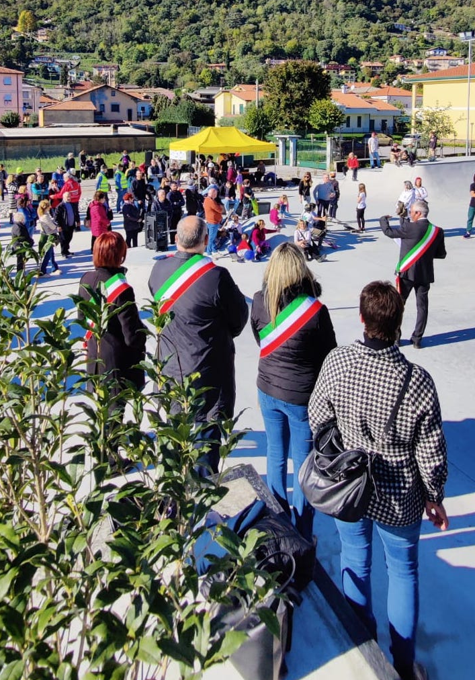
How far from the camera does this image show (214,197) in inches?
507

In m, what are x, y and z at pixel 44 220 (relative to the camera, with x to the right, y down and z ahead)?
(-3.34, -2.06, 11.72)

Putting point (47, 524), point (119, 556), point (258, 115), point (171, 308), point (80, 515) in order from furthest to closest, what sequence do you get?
point (258, 115) → point (171, 308) → point (47, 524) → point (80, 515) → point (119, 556)

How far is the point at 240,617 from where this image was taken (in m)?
2.63

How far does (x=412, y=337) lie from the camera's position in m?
7.66

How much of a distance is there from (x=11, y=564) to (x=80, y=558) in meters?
1.41

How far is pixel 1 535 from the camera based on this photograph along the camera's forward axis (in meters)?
1.73

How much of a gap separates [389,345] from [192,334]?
5.21 ft

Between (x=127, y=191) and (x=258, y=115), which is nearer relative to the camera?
(x=127, y=191)

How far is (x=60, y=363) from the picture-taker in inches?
111

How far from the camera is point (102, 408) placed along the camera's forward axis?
2.44m

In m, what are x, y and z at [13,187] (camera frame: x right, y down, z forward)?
(-6.58, -4.46, 19.88)

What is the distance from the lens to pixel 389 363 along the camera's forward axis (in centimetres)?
277

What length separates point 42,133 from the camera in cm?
4237

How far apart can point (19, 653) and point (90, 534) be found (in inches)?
14.7

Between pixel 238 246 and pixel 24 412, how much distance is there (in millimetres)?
9854

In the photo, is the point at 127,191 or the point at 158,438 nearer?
the point at 158,438

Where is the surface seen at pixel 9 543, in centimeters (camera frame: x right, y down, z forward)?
(-57, 51, 168)

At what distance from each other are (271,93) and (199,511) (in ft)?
210

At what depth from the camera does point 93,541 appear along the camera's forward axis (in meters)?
3.56

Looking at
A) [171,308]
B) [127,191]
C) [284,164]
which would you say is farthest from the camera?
[284,164]

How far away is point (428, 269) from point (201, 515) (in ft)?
18.9
